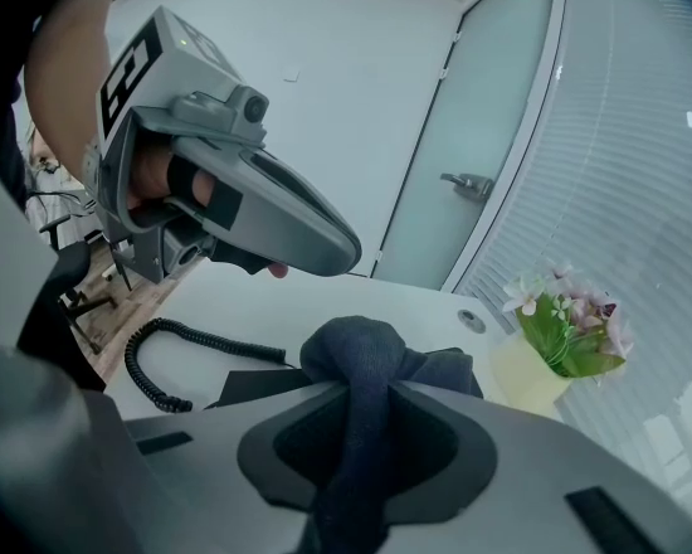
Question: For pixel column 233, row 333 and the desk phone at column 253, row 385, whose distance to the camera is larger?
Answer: Pixel column 233, row 333

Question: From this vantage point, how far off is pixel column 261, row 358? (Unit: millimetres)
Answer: 183 mm

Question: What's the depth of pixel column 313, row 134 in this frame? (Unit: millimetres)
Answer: 1080 mm

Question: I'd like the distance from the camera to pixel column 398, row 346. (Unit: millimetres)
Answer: 111 mm

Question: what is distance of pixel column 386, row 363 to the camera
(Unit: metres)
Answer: 0.102 m

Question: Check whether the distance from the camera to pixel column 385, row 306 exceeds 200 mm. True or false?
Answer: True

